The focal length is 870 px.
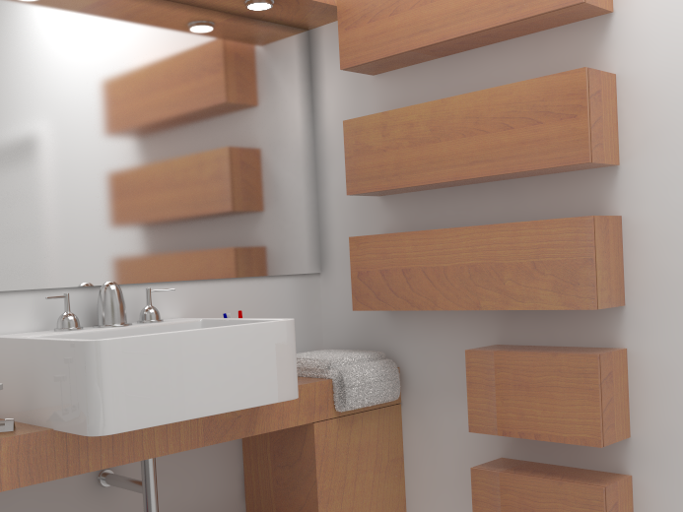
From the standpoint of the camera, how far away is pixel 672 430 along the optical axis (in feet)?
7.65

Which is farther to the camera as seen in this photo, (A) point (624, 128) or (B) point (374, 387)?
(B) point (374, 387)

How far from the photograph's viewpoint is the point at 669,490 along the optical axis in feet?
7.67

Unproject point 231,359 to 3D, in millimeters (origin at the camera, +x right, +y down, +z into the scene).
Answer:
(-281, 265, 2202)

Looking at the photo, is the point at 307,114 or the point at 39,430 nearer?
the point at 39,430

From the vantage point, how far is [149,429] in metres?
2.23

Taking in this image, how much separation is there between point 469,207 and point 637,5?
29.0 inches

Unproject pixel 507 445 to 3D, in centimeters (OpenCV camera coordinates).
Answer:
(51, 58, 268)

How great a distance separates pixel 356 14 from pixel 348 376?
116cm

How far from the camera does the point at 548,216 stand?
2570 millimetres

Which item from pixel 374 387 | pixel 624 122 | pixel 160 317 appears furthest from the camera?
pixel 374 387

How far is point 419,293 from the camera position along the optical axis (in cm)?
269

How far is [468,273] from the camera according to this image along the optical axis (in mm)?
2567

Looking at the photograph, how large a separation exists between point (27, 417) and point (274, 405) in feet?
2.37

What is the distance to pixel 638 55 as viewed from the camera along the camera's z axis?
2381mm

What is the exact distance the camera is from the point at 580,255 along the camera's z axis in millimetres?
2323

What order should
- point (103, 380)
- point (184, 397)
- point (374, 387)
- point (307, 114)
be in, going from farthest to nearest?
point (307, 114) → point (374, 387) → point (184, 397) → point (103, 380)

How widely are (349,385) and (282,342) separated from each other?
0.47m

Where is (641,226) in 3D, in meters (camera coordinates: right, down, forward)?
(0.80, -0.08, 2.38)

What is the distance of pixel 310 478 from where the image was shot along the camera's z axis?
268cm

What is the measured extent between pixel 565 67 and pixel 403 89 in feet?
1.92

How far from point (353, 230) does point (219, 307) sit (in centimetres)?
56

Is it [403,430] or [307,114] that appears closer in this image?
[403,430]
